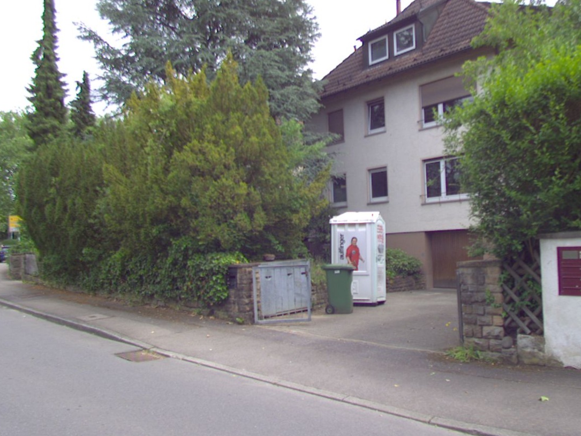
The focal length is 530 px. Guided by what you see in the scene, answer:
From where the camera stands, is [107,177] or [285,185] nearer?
[285,185]

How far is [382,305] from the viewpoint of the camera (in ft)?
42.6

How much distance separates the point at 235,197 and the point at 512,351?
6135mm

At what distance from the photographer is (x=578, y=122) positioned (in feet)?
17.4

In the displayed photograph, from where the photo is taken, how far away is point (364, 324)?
39.9ft

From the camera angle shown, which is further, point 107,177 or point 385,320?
point 107,177

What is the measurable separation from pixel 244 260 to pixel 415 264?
1084 cm

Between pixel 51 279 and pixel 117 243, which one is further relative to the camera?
pixel 51 279

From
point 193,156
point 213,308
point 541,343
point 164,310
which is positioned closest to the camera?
point 541,343

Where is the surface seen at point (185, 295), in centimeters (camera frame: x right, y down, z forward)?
(-208, 151, 1073)

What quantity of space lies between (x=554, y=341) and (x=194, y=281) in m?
6.68

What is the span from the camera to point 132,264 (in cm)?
1281

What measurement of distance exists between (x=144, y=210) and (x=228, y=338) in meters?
3.41

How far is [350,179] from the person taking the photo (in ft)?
75.2

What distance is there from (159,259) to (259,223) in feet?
8.38

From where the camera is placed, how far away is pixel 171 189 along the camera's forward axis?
10.5 metres

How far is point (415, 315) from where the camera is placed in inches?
569

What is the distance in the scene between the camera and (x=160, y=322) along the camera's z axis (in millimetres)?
11780

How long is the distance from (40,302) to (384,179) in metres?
13.3

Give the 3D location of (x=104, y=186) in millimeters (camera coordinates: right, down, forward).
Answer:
(-4229, -698, 12500)

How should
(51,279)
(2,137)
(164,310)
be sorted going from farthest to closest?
1. (2,137)
2. (51,279)
3. (164,310)

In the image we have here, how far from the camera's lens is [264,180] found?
10772 millimetres

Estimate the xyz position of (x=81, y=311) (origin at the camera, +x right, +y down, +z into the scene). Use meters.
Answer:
(-5.72, 2.49, 14.90)
